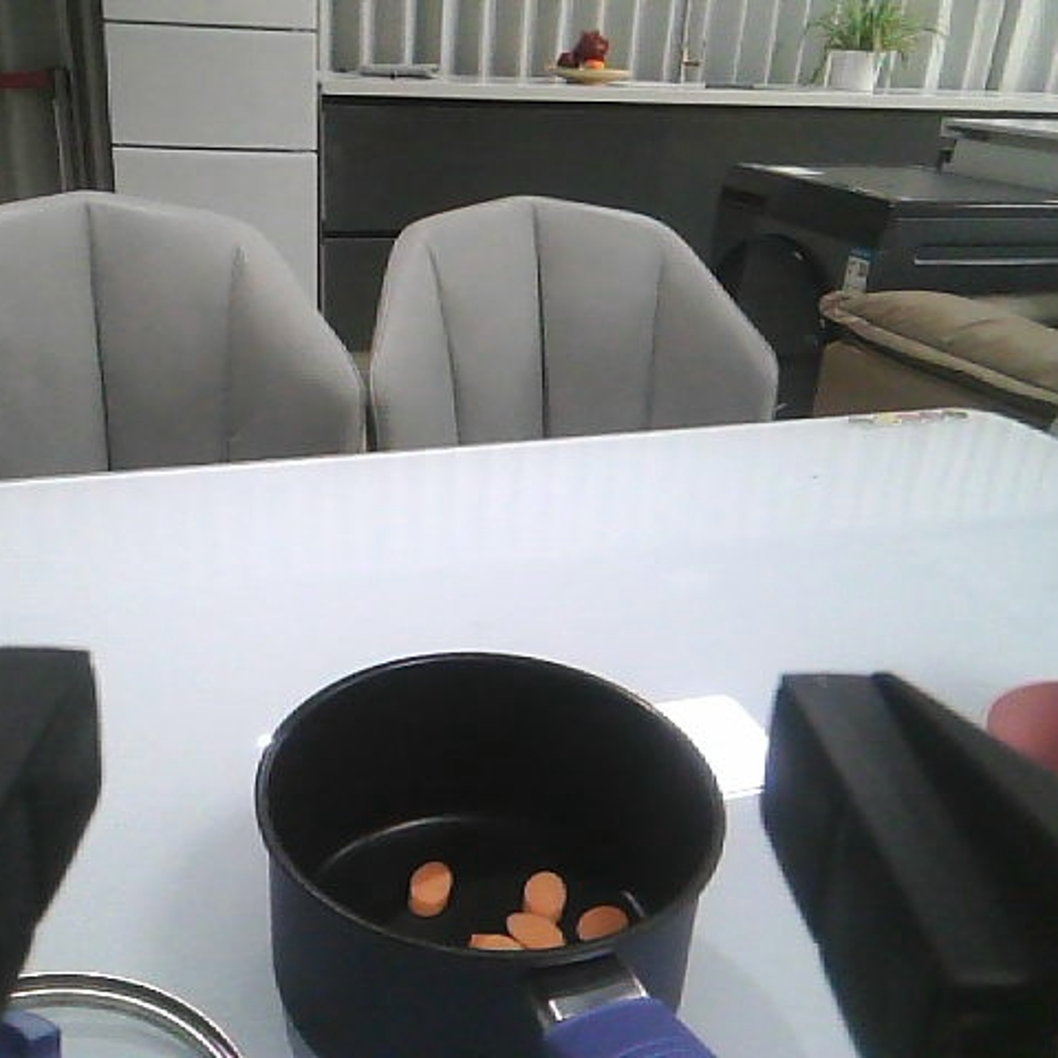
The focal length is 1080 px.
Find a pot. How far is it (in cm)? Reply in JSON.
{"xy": [499, 765], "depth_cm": 48.5}
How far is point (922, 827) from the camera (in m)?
0.09
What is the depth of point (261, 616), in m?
0.68
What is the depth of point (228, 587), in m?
0.71
